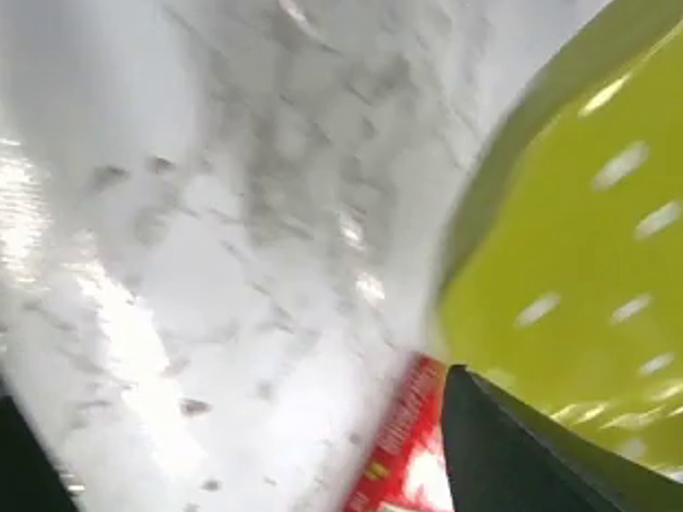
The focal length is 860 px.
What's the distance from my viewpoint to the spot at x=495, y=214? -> 7.7 inches
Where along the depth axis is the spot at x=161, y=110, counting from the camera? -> 11.3 inches
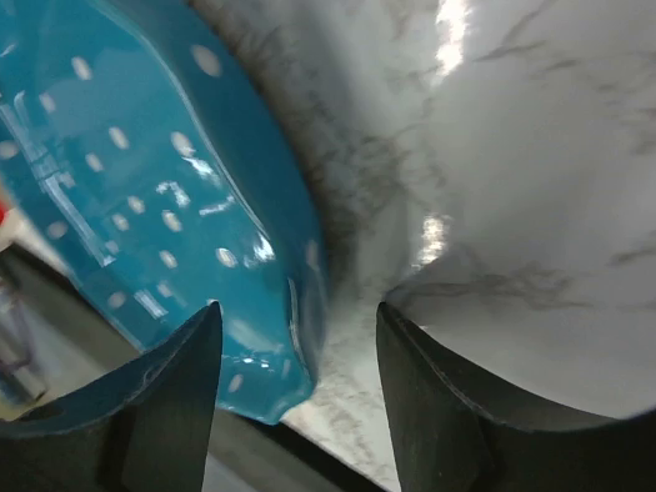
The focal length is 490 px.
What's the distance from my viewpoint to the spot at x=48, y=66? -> 6.5 inches
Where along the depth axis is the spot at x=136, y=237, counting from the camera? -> 8.0 inches
